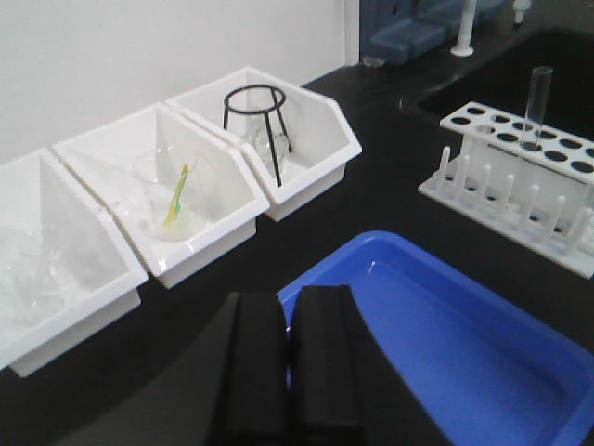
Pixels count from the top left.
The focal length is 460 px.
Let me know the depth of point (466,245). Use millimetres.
543 mm.
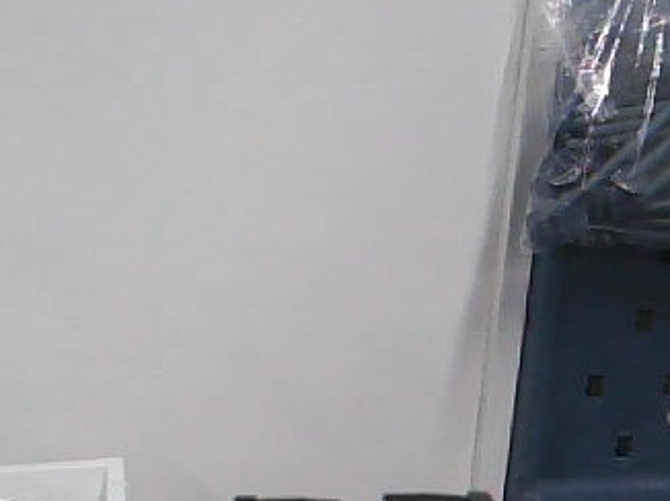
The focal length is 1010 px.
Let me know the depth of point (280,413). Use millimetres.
802 mm.
